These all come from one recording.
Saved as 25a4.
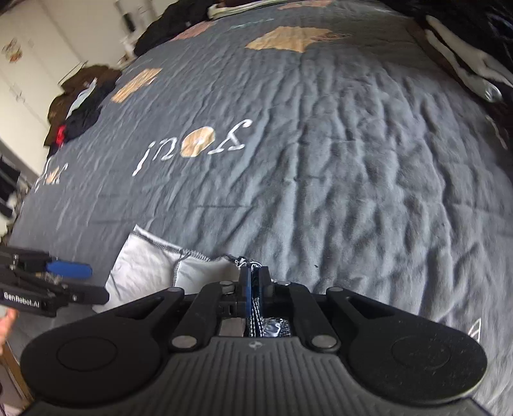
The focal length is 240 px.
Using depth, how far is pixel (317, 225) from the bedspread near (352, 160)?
85 millimetres
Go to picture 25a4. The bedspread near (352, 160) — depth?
237 millimetres
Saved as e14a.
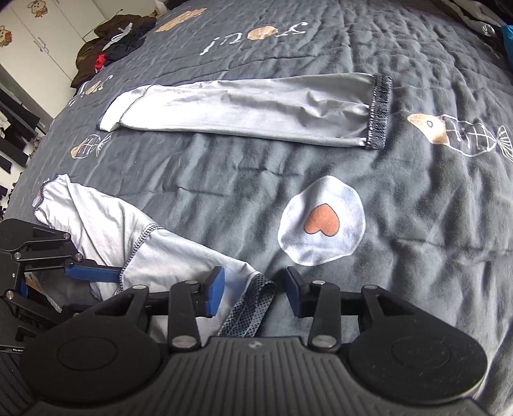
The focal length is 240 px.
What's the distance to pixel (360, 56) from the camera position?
241 millimetres
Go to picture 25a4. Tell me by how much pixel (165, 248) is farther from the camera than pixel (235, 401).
215 millimetres
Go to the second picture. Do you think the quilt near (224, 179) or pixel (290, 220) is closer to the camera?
pixel (290, 220)
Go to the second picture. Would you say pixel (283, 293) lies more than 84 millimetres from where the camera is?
yes
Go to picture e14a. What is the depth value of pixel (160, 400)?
36 millimetres
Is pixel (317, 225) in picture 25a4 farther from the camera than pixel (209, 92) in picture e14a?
no
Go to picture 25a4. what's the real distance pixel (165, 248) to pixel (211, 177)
105 millimetres
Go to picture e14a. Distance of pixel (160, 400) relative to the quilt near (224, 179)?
189 millimetres
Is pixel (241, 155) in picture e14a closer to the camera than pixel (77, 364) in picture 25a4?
no
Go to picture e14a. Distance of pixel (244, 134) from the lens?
220 millimetres
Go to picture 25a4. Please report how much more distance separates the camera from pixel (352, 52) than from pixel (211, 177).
65 millimetres
